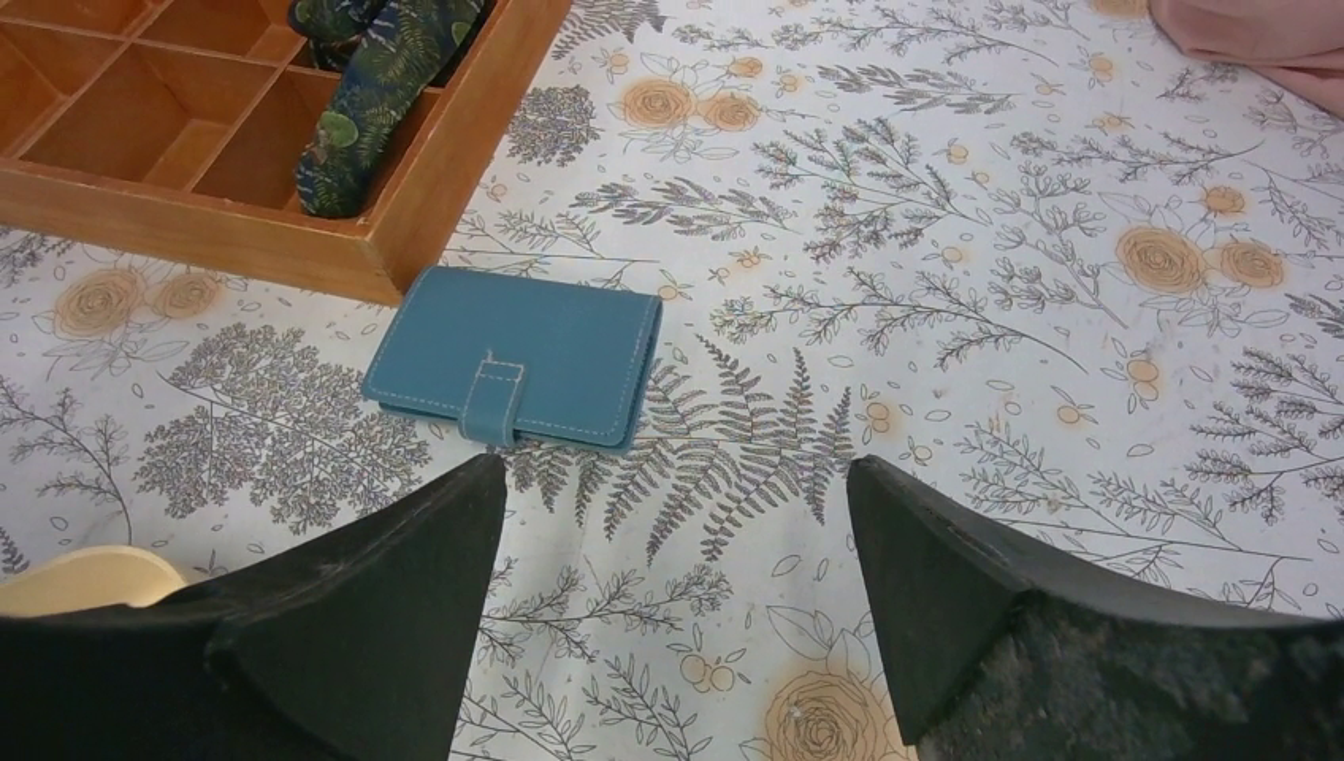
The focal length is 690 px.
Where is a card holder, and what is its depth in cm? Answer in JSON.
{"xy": [514, 359], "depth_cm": 26.8}
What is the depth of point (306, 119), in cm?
33.7
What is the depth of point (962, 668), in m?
0.090
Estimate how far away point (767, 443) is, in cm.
27.7
